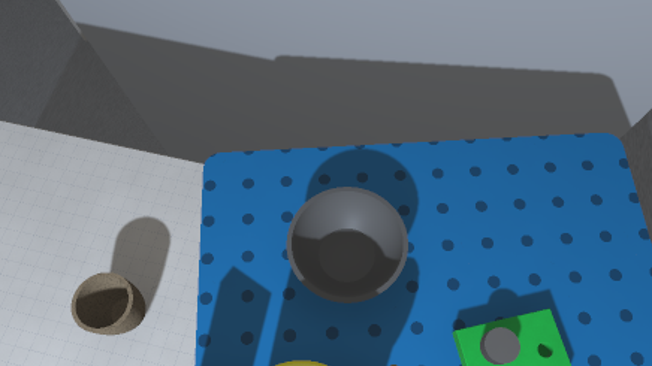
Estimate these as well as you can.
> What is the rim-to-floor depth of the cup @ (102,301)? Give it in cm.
4.7
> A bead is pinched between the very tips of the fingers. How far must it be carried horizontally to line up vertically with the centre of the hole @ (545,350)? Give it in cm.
16.6
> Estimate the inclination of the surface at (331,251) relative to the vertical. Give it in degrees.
90
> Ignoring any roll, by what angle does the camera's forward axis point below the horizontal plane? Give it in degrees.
65
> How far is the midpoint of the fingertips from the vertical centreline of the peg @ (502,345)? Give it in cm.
13.0
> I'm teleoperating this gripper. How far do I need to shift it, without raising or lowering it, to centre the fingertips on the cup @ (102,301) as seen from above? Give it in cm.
22.1
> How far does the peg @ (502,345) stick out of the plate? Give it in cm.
1.4
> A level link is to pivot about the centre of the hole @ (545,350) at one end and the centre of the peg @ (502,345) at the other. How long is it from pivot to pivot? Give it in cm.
4.0
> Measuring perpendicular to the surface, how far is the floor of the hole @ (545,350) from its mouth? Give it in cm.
1.0
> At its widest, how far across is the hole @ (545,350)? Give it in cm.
1.3
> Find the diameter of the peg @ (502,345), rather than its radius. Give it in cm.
2.8
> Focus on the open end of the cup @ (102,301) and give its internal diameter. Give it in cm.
4.2
